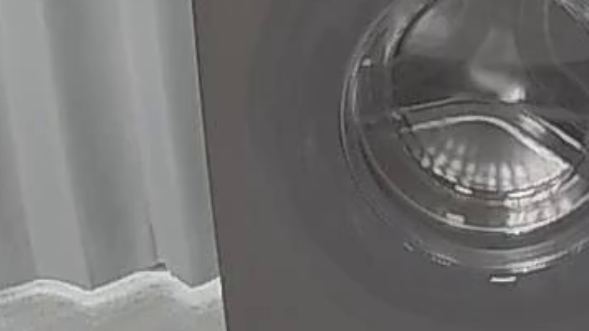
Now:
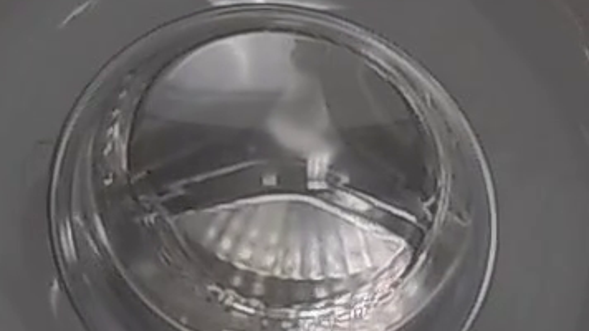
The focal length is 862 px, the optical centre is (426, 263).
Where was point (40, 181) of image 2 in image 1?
[330, 86]
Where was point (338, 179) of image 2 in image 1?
[527, 106]
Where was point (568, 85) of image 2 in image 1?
out of view
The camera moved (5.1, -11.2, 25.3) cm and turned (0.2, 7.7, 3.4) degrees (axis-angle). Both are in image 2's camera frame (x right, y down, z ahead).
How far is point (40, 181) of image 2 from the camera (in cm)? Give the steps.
Same point in image 1: (330, 86)
Lens distortion: too large to triangulate
Depth by eye: about 53.5 cm
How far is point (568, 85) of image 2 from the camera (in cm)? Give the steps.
Same point in image 1: out of view, so can't triangulate
Depth by eye: about 50.9 cm
